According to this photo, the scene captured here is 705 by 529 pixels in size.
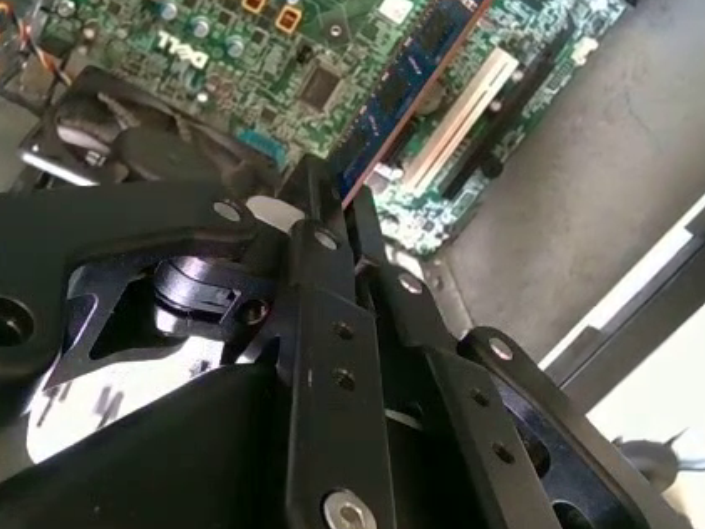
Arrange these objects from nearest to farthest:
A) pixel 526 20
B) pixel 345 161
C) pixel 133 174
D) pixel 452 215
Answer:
pixel 345 161 → pixel 133 174 → pixel 526 20 → pixel 452 215

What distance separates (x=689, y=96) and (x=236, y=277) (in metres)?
0.240

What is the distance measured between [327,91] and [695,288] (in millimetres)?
192

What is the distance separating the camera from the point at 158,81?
324 millimetres

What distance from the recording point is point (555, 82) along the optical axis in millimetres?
347

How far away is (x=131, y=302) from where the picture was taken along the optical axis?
4.09 inches

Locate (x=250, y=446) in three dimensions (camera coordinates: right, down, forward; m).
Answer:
(-0.012, 0.021, 0.076)

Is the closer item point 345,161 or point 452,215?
point 345,161

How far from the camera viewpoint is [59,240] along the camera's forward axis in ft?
0.269

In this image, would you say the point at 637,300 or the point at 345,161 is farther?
the point at 637,300

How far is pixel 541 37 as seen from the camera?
13.13 inches

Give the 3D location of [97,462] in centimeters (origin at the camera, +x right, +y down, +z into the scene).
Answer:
(-2.5, 1.9, 6.4)

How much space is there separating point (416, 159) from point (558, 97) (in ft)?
0.265

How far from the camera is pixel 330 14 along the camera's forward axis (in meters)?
0.315

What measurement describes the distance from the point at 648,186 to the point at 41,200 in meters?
0.249

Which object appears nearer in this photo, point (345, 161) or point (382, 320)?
point (382, 320)

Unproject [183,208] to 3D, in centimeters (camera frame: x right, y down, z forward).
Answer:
(-2.7, -0.9, 10.4)

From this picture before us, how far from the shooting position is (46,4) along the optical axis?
0.300 m

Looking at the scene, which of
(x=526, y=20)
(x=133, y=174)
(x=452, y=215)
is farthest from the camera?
(x=452, y=215)

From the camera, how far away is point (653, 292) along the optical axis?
0.759 feet

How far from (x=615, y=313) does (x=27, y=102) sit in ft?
0.789

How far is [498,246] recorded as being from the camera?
0.351 m

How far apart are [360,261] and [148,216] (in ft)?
0.155
